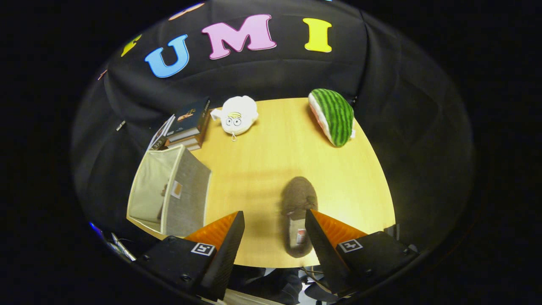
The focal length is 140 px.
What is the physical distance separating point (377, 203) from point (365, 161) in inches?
6.59

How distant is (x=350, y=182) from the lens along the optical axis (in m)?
0.366

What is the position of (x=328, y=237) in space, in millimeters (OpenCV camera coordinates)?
(42, 70, 84)

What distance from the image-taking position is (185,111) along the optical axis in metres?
0.537

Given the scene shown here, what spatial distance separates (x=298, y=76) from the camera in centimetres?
66.7

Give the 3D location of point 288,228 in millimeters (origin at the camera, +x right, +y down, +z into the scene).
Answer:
(32, 188, 284)

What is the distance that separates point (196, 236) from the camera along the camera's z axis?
0.270 feet

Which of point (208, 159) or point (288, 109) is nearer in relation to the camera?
point (208, 159)

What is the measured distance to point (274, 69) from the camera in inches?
24.21

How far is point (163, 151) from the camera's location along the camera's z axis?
0.322 metres

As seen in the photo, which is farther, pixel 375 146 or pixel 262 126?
pixel 375 146

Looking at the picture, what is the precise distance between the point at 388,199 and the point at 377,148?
0.635m

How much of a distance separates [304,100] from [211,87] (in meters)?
0.546

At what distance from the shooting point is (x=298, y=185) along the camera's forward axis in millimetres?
323

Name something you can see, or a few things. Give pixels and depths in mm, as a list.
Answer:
- fuzzy felt-like shoe [297, 207]: 280 mm
- woven cloth storage box [186, 199]: 290 mm

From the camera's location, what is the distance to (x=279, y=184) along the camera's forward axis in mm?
401

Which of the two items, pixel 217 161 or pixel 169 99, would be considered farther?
pixel 169 99

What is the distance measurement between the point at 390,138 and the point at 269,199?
2.707 ft
